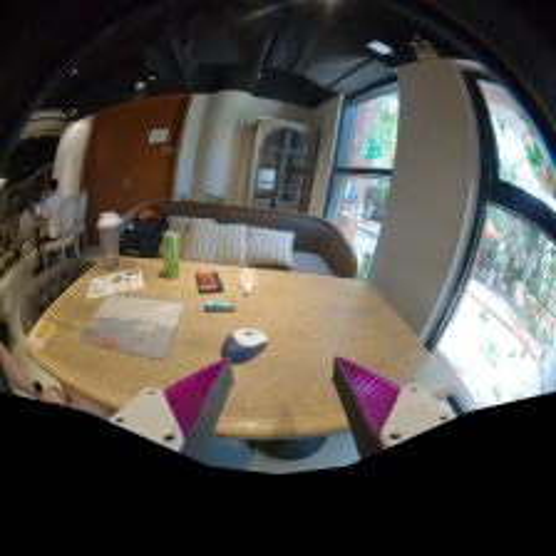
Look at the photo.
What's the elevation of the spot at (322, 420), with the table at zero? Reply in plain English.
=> Measured up from the table, the spot at (322, 420) is at 0.0 cm.
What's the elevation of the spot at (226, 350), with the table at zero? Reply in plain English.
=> Measured up from the table, the spot at (226, 350) is at 2.0 cm.
